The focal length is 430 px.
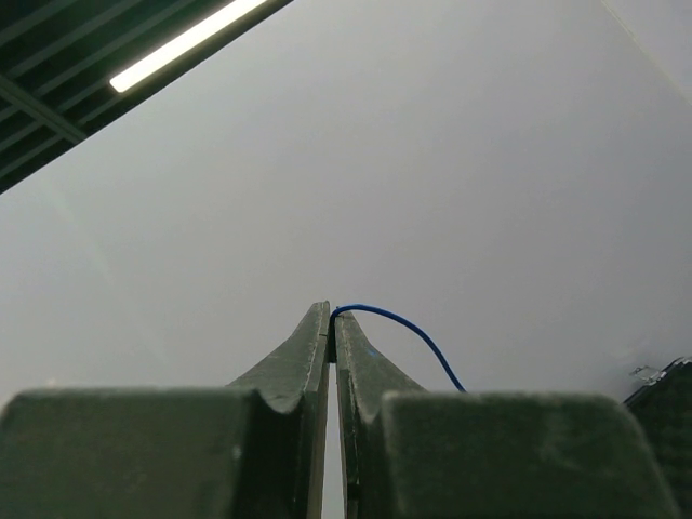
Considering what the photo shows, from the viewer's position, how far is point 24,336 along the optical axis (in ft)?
1.854

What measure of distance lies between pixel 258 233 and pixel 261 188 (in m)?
0.062

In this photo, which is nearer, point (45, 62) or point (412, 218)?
point (412, 218)

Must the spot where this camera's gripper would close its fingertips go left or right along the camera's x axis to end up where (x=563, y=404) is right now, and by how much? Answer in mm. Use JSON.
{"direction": "right", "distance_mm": 19}

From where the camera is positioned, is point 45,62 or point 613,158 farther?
point 45,62

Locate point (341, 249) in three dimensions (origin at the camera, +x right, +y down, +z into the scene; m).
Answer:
(0.005, -0.020, 0.589)

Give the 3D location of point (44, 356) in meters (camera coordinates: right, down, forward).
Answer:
(-0.393, 0.125, 0.563)

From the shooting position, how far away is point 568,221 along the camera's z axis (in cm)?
59.7

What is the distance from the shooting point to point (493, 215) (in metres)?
0.596

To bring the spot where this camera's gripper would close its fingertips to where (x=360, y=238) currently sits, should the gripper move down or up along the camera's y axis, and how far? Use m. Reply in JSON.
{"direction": "up", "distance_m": 0.053}

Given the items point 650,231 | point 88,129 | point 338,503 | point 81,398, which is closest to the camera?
point 81,398

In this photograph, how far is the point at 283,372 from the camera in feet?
0.278

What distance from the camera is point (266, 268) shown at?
58.3cm

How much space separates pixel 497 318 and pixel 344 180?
0.944 ft

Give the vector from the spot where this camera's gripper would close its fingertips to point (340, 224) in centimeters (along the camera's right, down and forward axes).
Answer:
(0.5, -7.2, 44.2)

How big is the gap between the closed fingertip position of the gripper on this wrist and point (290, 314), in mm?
437

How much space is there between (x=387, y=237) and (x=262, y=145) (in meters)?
0.218

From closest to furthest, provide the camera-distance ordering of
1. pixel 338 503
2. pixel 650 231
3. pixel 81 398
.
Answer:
pixel 81 398, pixel 338 503, pixel 650 231

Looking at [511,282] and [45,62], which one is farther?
[45,62]

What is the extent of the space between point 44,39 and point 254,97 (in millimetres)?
1548

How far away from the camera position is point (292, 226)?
588 millimetres

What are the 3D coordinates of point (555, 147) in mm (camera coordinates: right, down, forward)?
(312, -166, 602)

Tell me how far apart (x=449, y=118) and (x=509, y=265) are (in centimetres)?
22.5

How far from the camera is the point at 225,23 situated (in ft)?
6.837

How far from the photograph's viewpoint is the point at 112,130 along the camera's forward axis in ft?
1.951

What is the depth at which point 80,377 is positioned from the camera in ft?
1.842

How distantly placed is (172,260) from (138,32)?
66.77 inches
